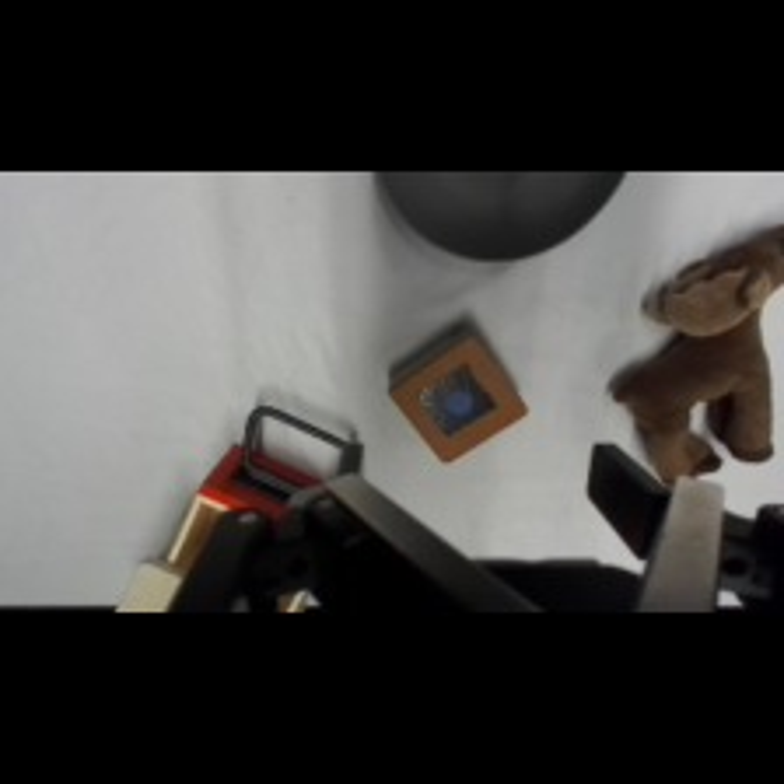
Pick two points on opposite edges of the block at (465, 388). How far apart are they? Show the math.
True size ≈ 8.5 cm
Endpoints: (414, 423), (498, 367)
Size in pixels = sqrt((498 - 414)^2 + (423 - 367)^2) = 101 px
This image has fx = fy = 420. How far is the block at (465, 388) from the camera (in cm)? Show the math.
Distance from the camera = focal length * true size / size in pixels = 420 * 8.5 / 101 = 35.3 cm
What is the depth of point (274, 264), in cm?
35.4
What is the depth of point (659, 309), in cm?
33.8
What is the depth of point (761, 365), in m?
0.32
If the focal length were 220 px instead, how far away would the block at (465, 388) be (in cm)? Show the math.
Distance from the camera = focal length * true size / size in pixels = 220 * 8.5 / 101 = 18.5 cm
